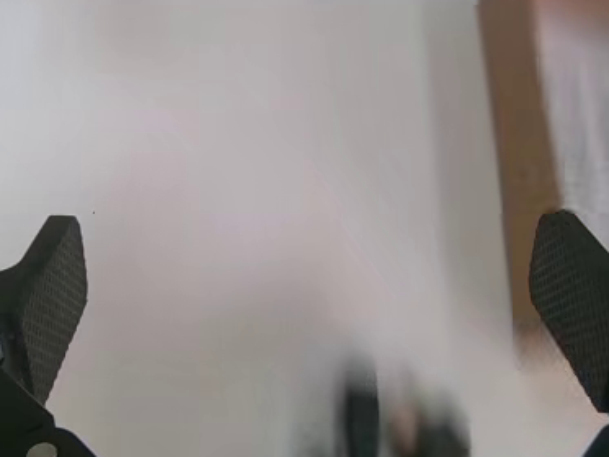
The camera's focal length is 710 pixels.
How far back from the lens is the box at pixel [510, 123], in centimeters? The depth is 41.3 cm.
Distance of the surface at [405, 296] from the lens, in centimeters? Maybe 37.0 cm.
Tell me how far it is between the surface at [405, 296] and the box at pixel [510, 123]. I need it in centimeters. Somewhere around 12.4 cm.
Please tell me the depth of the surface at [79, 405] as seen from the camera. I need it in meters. It's 0.295 m away.
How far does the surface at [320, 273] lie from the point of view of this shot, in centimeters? 35.6 cm.
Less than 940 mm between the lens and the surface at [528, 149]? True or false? True
